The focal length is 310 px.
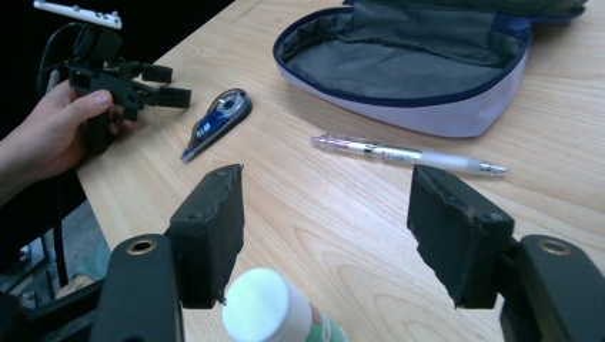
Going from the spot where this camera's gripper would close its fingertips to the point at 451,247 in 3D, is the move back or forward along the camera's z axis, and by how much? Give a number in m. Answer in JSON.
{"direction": "back", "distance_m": 0.035}

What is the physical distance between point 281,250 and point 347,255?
4.9 cm

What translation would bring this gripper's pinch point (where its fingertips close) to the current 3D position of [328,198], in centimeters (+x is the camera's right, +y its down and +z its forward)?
(1.2, 1.5, 12.8)

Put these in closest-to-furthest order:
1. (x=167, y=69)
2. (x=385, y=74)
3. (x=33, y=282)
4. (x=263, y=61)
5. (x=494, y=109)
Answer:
(x=494, y=109), (x=385, y=74), (x=263, y=61), (x=167, y=69), (x=33, y=282)

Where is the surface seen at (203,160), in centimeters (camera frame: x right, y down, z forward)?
(-10.2, -1.1, 32.3)

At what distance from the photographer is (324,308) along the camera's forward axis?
0.192m

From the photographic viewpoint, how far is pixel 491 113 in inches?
8.31

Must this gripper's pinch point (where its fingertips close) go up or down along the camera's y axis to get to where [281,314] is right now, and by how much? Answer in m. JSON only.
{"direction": "down", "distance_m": 0.041}

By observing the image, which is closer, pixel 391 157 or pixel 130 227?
pixel 391 157

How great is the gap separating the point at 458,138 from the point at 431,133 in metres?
0.023

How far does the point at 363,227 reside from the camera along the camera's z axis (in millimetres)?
216

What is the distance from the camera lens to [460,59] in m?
0.267

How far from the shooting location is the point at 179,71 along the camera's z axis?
475mm

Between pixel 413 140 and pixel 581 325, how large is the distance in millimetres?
208

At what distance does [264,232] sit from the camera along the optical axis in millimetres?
242

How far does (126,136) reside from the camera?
0.412 m

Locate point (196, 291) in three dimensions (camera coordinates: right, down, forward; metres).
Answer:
(-0.025, 0.028, 0.072)

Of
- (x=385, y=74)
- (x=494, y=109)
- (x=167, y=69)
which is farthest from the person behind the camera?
(x=167, y=69)

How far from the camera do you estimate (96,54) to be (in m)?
0.344

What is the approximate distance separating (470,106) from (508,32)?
0.270ft

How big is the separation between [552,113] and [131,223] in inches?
14.43

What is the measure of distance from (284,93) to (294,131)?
66 millimetres

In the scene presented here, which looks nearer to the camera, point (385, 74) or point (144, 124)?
point (385, 74)

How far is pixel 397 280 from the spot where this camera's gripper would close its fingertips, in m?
0.107

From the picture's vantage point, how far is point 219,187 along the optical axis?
3.30 inches

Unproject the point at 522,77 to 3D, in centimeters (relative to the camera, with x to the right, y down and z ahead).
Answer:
(17.6, -7.4, 24.5)

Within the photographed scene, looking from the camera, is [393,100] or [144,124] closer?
[393,100]
